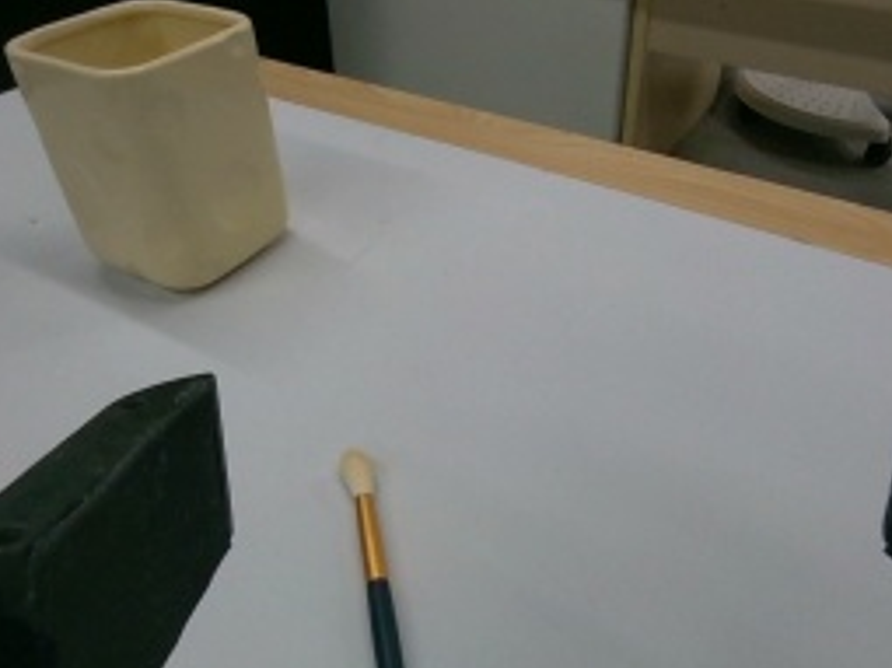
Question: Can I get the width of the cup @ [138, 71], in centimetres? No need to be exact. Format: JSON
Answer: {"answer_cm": 10}

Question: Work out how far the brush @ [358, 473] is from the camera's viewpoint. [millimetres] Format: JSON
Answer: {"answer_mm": 267}

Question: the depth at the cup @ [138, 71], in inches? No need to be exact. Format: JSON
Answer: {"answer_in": 11}

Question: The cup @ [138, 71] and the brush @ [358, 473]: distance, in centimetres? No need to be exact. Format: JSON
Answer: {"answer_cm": 18}

